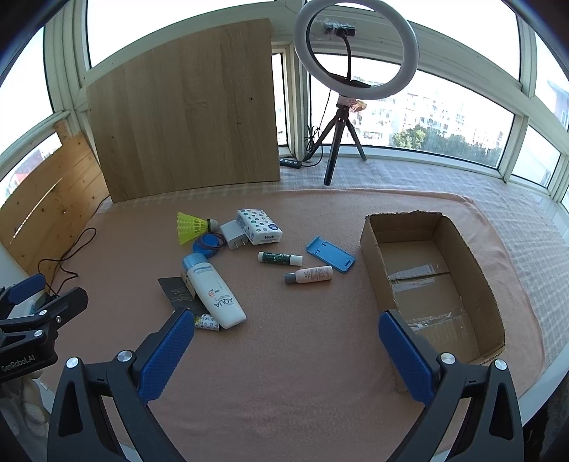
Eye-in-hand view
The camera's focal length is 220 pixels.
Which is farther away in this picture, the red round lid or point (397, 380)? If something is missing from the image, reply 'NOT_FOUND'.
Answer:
NOT_FOUND
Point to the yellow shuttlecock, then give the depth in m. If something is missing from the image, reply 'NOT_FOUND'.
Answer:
(192, 226), 0.377 m
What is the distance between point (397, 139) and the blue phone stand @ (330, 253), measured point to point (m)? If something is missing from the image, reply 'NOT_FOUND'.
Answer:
approx. 0.513 m
